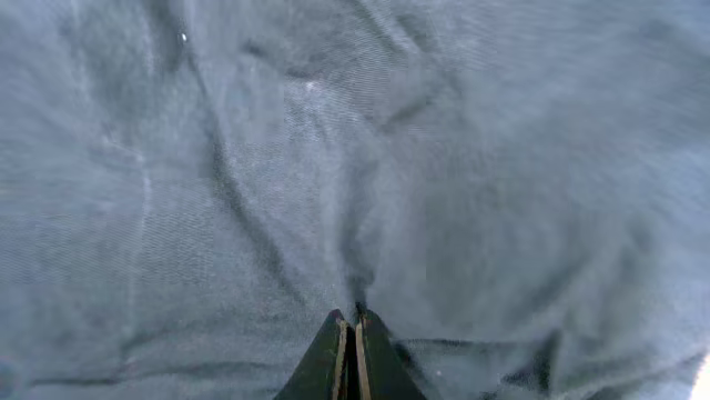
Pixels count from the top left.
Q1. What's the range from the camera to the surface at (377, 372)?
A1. From where the picture was taken, the surface at (377, 372) is about 6.2 cm away.

